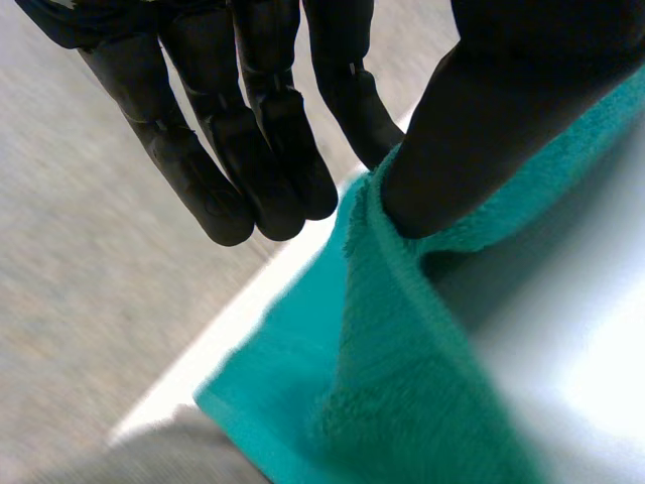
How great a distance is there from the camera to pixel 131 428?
1.724 feet

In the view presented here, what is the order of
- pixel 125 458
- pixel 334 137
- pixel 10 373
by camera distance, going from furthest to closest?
pixel 334 137, pixel 10 373, pixel 125 458

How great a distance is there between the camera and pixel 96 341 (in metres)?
0.54

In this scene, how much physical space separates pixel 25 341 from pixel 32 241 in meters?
0.13

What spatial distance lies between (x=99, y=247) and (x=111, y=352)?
0.15 meters

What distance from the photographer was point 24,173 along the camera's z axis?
0.50 meters

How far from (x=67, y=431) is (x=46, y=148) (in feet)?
1.22

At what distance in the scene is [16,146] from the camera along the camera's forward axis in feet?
1.63

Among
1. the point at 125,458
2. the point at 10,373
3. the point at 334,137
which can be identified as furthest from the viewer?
the point at 334,137

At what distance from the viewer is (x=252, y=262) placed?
64.8 cm

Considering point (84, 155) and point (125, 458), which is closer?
point (125, 458)

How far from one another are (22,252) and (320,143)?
48.4cm

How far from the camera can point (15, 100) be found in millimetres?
496

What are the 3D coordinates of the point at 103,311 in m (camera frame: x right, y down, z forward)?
(-0.302, 0.090, 0.540)

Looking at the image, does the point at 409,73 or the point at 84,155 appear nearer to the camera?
the point at 84,155

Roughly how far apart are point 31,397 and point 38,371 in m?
0.03

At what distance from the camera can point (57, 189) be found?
1.693 feet

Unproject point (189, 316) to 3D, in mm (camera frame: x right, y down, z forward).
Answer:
(-202, 107, 598)

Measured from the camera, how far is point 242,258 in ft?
2.10

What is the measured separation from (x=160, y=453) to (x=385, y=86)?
2.492 feet

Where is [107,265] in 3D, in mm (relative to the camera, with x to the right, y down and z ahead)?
(-298, 28, 543)

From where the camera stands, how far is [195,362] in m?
0.54
